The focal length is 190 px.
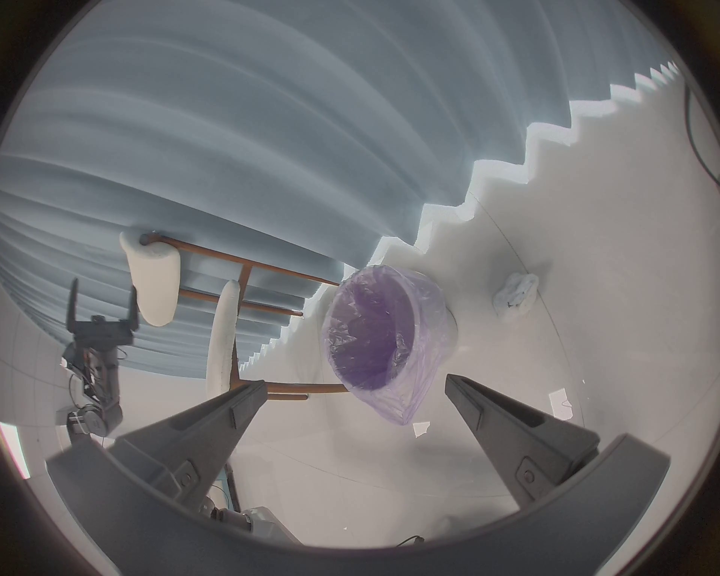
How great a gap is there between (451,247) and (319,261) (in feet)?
1.494

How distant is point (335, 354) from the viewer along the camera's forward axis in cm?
39.1

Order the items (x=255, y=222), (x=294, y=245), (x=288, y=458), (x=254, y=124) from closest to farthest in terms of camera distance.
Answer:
(x=254, y=124), (x=255, y=222), (x=294, y=245), (x=288, y=458)

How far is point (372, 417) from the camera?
1.799 feet

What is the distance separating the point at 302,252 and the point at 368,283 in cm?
36.8

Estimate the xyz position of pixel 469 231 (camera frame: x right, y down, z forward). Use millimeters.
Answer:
(302, -157, 475)

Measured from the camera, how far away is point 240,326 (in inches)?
35.94

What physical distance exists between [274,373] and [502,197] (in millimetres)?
1414

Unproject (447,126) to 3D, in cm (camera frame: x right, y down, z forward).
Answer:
(20.3, -36.9, 33.7)

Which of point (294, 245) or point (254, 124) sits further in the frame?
point (294, 245)

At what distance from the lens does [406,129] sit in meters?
0.280

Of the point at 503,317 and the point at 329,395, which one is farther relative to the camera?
the point at 329,395

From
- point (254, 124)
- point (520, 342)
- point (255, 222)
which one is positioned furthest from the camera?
point (255, 222)

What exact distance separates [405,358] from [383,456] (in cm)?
45.2

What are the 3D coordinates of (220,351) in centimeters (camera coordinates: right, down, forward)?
(-31.0, 14.0, 37.0)

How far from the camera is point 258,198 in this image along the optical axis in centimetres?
40.8

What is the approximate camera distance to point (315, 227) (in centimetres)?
53.1

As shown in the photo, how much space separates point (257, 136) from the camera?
249 mm

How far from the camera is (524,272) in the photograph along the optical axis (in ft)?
1.172

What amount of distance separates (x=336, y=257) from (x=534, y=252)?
551mm

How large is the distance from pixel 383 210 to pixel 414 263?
8.10 inches

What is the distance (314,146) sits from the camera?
31.7 cm

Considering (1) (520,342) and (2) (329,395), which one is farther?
(2) (329,395)
